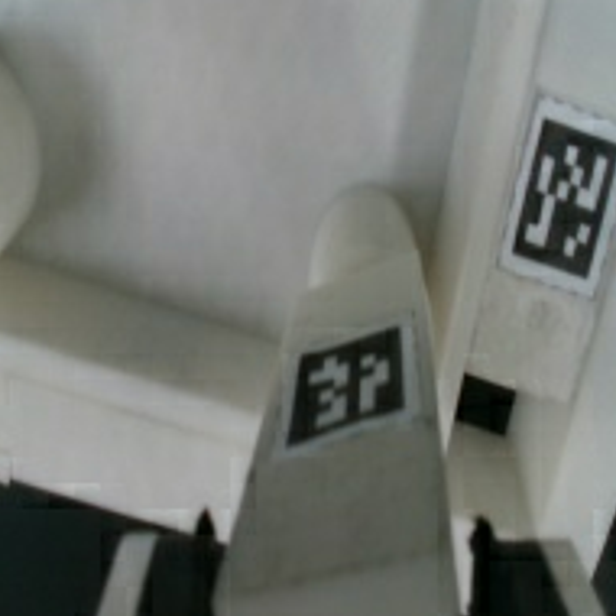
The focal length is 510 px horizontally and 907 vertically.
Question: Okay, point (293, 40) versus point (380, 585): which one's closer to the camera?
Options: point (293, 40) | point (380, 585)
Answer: point (380, 585)

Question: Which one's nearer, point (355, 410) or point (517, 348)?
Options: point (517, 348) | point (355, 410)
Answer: point (355, 410)

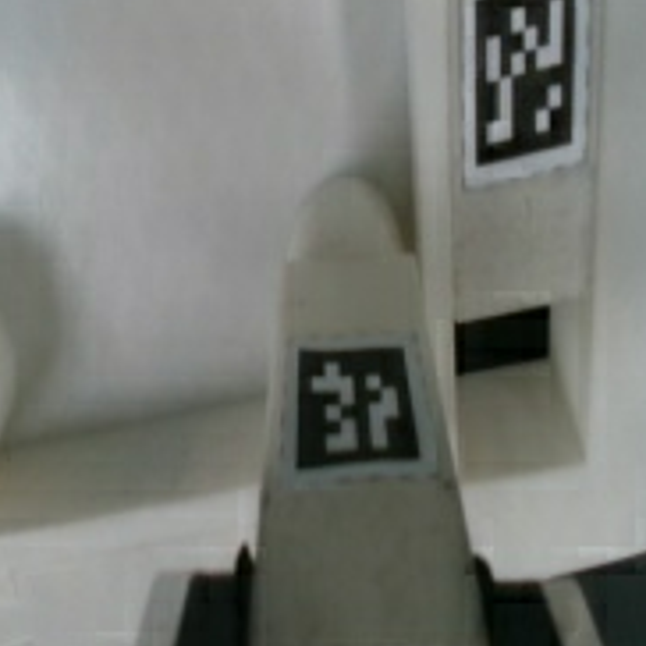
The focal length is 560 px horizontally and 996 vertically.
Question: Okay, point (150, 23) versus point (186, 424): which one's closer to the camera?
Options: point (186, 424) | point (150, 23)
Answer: point (150, 23)

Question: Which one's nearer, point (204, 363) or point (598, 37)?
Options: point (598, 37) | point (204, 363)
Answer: point (598, 37)

